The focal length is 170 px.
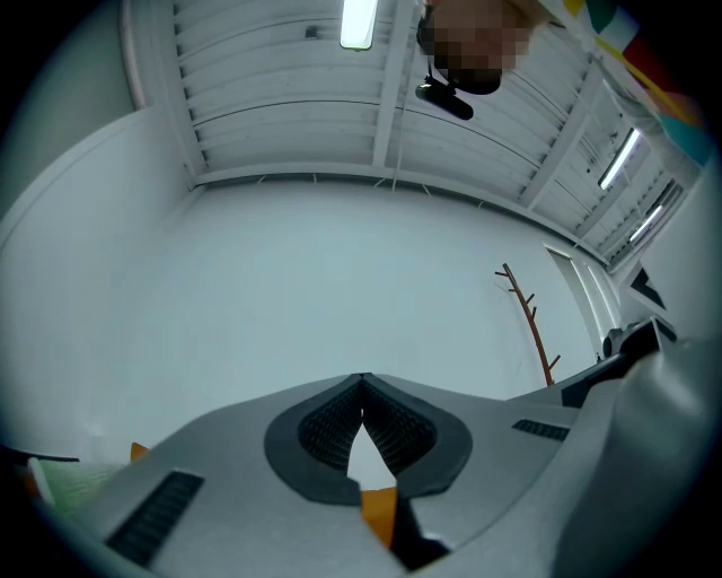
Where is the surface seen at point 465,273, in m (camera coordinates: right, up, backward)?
(0.689, 0.114, -1.014)

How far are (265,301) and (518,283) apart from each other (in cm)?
169.8

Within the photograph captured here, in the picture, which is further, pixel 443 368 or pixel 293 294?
pixel 293 294

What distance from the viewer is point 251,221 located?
1091mm

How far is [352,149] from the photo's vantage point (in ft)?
4.311

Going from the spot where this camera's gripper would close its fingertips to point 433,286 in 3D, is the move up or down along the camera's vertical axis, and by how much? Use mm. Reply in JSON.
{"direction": "up", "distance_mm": 82}

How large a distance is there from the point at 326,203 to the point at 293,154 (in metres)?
0.725

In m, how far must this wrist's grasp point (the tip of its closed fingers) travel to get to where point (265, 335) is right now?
0.751

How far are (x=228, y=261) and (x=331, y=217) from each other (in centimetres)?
75.0

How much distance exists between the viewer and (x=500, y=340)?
0.787 meters

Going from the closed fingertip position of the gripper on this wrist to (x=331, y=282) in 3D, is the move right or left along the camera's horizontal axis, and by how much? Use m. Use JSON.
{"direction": "left", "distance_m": 0.161}

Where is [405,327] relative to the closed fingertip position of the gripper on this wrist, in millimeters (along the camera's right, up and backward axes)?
(208, -123, -680)

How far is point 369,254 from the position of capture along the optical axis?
1.011 meters

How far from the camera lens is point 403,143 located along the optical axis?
1250 millimetres

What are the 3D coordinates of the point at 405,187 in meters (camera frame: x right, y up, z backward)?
(0.459, 1.050, -1.548)

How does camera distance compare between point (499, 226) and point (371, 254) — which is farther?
point (499, 226)

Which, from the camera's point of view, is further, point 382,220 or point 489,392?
point 382,220

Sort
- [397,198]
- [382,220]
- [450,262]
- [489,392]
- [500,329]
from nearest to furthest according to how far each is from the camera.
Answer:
1. [489,392]
2. [500,329]
3. [450,262]
4. [382,220]
5. [397,198]

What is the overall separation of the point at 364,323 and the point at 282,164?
63.68 inches

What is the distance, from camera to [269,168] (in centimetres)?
131.2

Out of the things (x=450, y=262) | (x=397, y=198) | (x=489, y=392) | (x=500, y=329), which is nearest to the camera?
(x=489, y=392)

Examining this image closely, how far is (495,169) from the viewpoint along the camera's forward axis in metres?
1.321

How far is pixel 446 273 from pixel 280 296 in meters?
0.965

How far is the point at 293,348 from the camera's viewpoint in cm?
69.1

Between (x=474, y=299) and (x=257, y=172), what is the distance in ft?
6.975

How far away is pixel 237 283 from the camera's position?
820 millimetres

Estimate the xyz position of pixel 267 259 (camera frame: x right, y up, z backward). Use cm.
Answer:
(-54.5, 18.9, -92.6)
